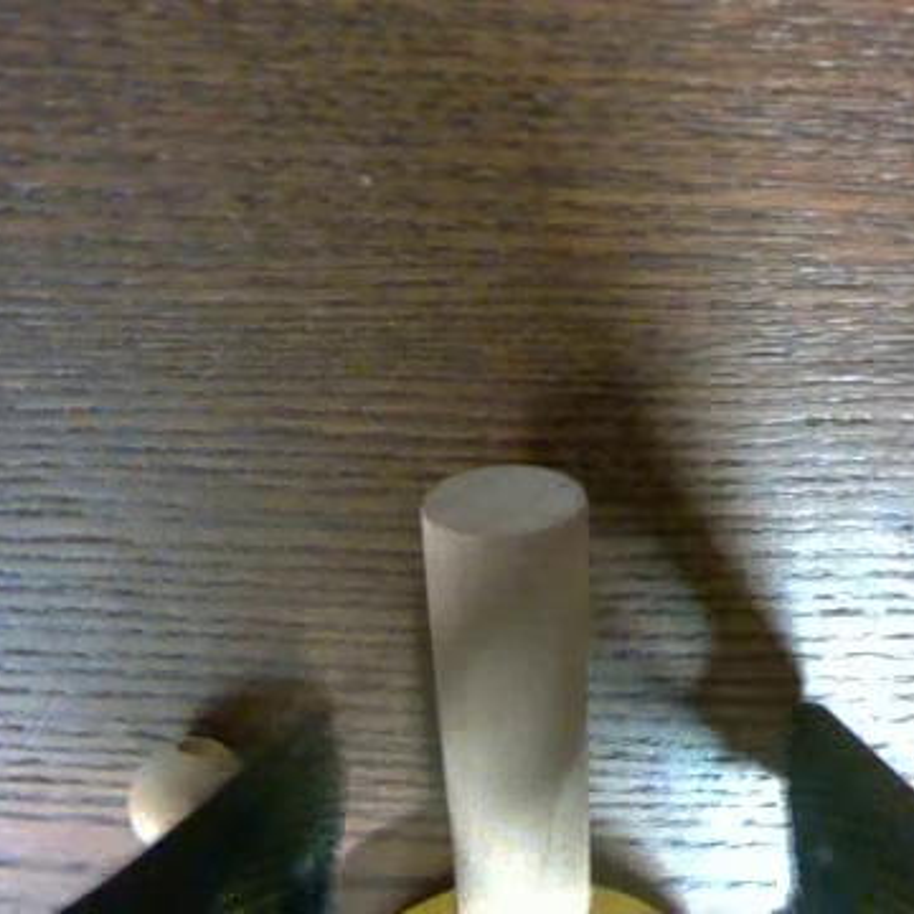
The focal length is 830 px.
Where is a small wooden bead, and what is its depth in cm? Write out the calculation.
Position in the image: (184, 773)
Edges: (129, 818), (220, 744)
Apparent size = sqrt((220 - 129)^2 + (818 - 744)^2) = 117 px
Real size: about 1.3 cm
Distance = focal length * real size / apparent size = 830 * 1.3 / 117 = 9.2 cm
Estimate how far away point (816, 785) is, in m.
0.083
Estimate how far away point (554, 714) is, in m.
0.079
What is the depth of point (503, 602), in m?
0.072
